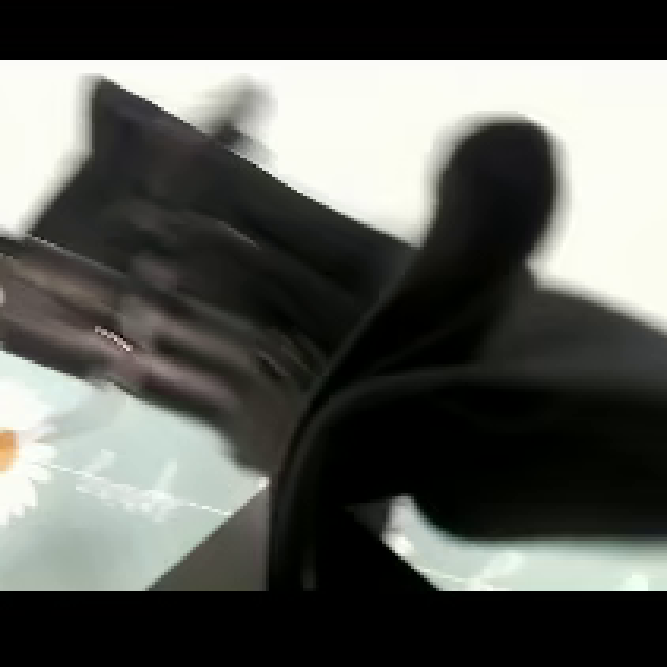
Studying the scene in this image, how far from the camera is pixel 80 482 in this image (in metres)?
0.573

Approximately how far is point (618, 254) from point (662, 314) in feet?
0.137

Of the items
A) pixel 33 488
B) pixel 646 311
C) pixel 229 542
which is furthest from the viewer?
pixel 33 488

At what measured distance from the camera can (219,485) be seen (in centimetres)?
51.8

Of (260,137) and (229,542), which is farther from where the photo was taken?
(260,137)

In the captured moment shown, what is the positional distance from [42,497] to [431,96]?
17.18 inches

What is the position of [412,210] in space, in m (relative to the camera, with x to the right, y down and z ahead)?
(0.051, -0.080, 0.482)

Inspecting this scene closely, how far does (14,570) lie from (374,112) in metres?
0.467

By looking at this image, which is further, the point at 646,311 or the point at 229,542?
the point at 646,311

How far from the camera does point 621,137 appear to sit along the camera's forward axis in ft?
1.430

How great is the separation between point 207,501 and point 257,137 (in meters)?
0.271

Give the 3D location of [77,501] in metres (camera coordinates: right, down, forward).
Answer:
(-0.208, 0.136, 0.572)

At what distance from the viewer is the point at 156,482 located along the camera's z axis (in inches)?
21.32

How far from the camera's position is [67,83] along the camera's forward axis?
2.056ft

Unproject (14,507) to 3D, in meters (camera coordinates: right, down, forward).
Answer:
(-0.274, 0.149, 0.600)

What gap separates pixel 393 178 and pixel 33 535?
0.410m

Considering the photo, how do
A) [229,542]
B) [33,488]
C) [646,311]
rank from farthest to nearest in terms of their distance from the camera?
[33,488] → [646,311] → [229,542]

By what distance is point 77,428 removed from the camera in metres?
0.582

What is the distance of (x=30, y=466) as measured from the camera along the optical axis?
598 mm

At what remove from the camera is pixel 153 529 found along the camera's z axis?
21.08 inches

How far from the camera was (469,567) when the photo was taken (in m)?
0.425

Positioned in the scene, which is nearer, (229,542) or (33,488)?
(229,542)

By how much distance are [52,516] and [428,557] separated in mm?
324
